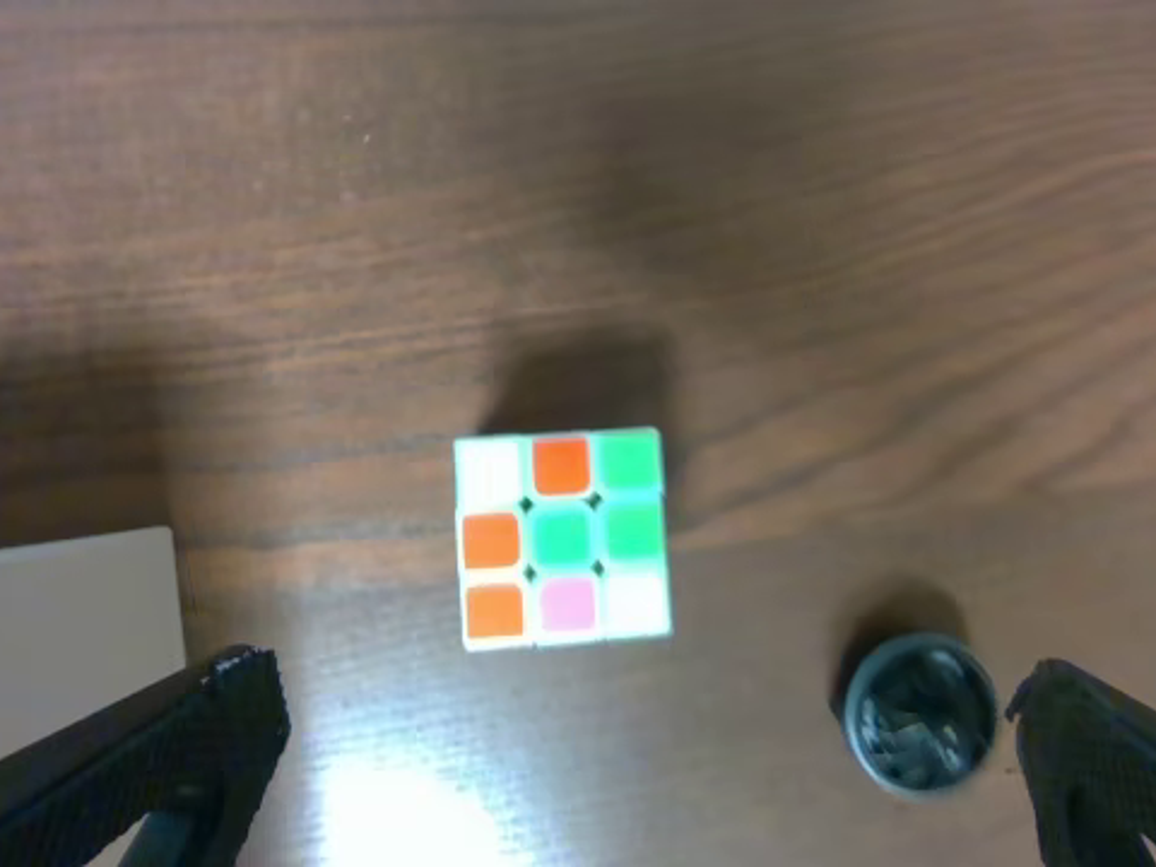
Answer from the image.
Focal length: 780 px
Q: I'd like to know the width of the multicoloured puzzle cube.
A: 0.056 m
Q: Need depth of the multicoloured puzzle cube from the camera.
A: 0.212 m
